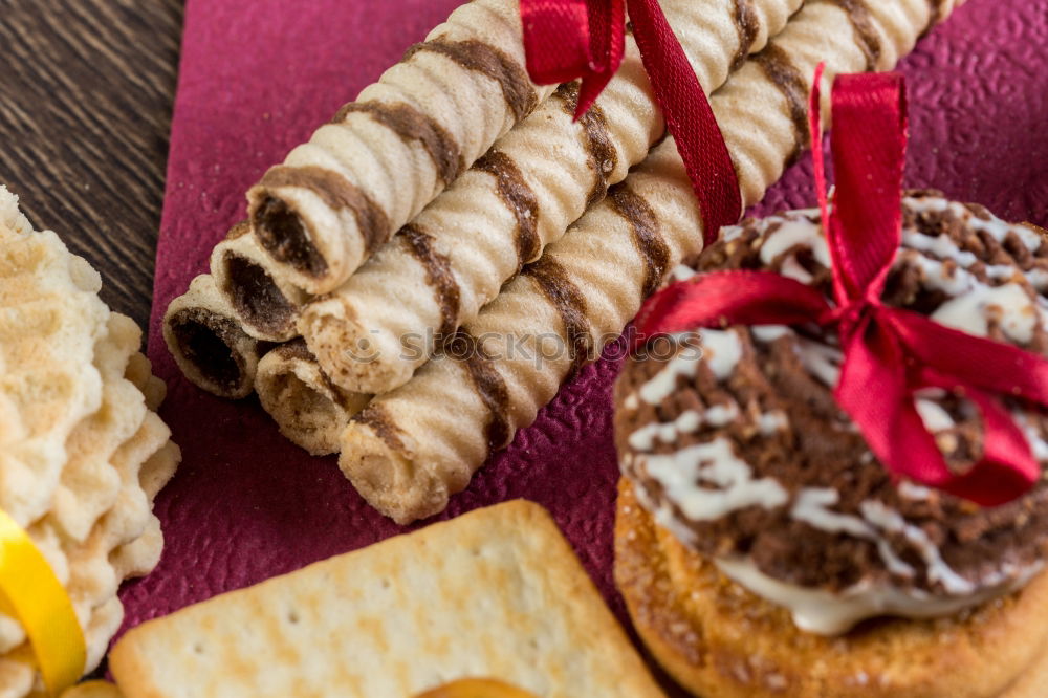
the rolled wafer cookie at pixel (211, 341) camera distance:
23.6 centimeters
